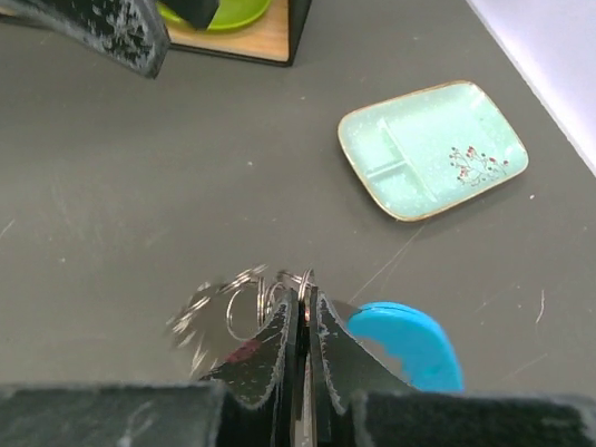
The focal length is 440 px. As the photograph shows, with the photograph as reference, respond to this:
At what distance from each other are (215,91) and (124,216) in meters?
0.165

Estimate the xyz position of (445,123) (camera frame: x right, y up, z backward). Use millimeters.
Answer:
(172, 117, -506)

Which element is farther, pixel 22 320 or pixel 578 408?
pixel 22 320

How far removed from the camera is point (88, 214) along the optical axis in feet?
1.239

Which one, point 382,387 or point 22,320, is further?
point 22,320

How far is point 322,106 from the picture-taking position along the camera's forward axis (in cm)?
48.8

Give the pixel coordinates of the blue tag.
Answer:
(407, 343)

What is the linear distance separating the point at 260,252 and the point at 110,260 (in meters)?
0.125

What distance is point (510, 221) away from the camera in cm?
48.6

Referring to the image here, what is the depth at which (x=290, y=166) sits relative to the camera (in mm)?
445

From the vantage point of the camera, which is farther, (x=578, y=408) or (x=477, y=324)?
(x=477, y=324)

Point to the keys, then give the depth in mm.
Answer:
[211,310], 368 mm

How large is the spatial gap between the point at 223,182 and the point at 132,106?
0.116m

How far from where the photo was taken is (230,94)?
0.464 m

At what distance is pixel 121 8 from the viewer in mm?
112

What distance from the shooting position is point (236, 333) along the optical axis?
365 mm

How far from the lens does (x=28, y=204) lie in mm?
369

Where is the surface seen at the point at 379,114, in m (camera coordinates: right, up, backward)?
(0.089, 0.118, -0.475)

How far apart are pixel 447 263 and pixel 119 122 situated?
350 millimetres
